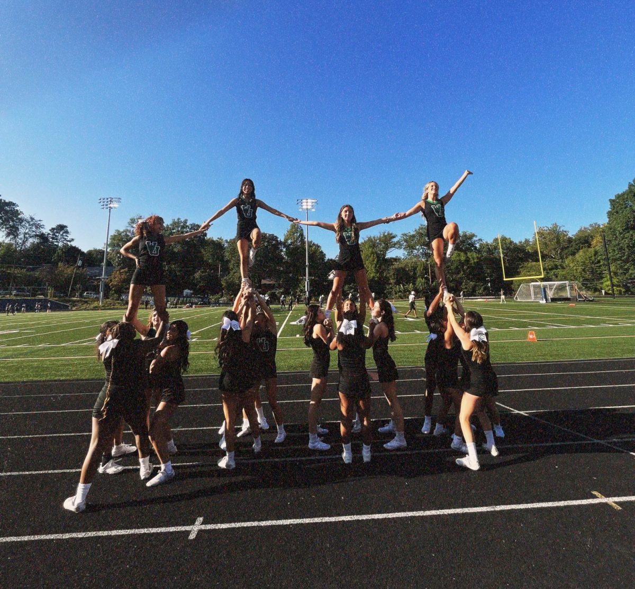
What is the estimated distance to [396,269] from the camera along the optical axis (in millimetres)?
76562

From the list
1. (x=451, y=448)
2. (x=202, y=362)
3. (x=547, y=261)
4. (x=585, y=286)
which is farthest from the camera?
(x=547, y=261)

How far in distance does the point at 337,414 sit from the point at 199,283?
226 feet

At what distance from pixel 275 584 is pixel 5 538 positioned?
278 centimetres

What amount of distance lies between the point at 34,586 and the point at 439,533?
3.48m

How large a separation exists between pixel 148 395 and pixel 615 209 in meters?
75.9

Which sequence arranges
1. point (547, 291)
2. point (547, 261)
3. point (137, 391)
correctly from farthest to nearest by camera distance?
1. point (547, 261)
2. point (547, 291)
3. point (137, 391)

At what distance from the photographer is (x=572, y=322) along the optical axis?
24062mm

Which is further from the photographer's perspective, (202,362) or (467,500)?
(202,362)

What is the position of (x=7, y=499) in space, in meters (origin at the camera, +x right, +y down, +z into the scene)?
(-3.64, 2.41, 4.18)

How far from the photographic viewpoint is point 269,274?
6494 cm

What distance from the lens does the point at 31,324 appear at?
1232 inches

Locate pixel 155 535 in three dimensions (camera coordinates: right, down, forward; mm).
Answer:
(-1587, 2364, 3486)

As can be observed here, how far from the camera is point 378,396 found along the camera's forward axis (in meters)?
9.11

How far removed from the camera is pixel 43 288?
240 ft

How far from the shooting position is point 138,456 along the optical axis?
5.58 m

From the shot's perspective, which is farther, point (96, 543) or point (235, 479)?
point (235, 479)

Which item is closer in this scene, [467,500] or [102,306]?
[467,500]

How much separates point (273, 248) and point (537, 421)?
61145mm

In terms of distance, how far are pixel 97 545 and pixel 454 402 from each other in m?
4.87

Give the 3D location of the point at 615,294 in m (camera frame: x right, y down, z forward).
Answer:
(48.88, 0.04, 58.50)

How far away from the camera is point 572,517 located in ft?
11.9

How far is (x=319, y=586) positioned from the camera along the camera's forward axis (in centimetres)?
279
